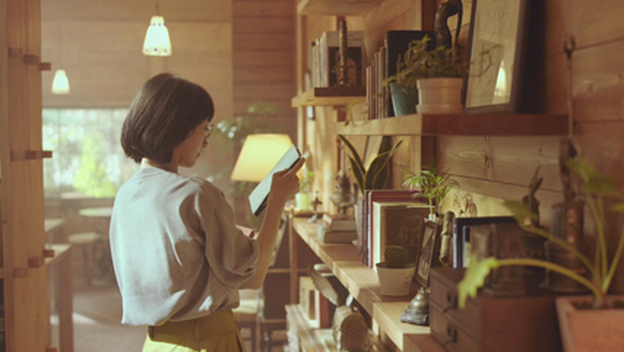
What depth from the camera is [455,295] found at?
3.76ft

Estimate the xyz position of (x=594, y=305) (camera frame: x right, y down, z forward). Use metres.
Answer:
(0.42, 0.19, 1.01)

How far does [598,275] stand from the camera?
3.35 feet

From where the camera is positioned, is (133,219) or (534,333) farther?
(133,219)

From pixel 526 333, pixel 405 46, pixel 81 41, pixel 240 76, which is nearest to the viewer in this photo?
pixel 526 333

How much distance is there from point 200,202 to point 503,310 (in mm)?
914

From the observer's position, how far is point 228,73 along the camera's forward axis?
27.2 feet

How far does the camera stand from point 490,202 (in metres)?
1.64

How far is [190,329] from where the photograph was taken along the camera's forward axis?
73.0 inches

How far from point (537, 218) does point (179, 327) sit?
3.47 ft

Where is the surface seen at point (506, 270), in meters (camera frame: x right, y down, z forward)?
(0.30, 0.15, 1.05)

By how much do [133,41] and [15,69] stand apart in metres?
5.96

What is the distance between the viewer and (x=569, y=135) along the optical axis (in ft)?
4.10

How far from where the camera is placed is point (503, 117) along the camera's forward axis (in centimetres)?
127

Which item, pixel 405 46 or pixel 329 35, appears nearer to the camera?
pixel 405 46

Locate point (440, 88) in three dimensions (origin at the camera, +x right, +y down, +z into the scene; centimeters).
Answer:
(25, -17, 134)

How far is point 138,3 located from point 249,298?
15.4 ft

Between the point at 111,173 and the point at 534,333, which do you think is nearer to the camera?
the point at 534,333

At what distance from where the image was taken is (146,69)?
8.30 metres

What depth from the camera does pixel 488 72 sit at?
1504mm

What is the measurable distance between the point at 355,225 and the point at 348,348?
458 millimetres

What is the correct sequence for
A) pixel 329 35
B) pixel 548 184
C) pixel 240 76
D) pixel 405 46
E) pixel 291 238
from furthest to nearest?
pixel 240 76, pixel 291 238, pixel 329 35, pixel 405 46, pixel 548 184

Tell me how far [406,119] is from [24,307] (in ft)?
6.11
